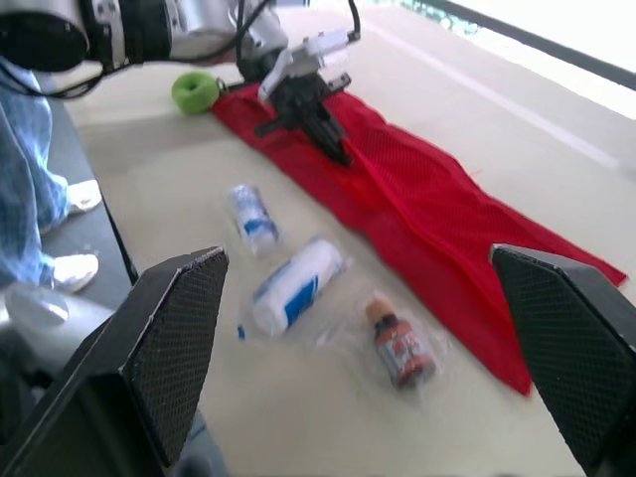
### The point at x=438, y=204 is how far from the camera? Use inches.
14.4 inches

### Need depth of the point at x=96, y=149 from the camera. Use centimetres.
38.5 centimetres

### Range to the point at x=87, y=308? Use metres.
0.406 metres

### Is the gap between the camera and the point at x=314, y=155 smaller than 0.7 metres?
Yes

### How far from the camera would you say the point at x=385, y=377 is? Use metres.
0.250 metres

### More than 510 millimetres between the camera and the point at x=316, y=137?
No

